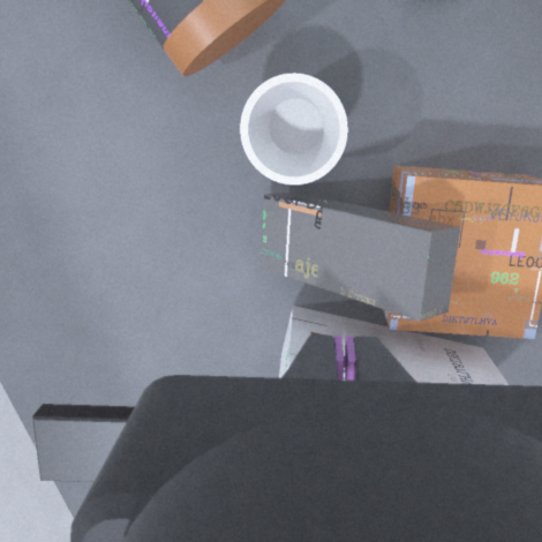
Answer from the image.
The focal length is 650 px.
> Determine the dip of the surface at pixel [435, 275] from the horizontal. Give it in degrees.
45
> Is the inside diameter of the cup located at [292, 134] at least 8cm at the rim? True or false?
false
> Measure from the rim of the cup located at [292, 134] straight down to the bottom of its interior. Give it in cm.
5
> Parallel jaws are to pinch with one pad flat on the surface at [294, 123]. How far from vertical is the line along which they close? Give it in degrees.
0
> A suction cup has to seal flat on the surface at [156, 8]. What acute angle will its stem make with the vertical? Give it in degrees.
42
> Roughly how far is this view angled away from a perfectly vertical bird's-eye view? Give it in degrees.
15
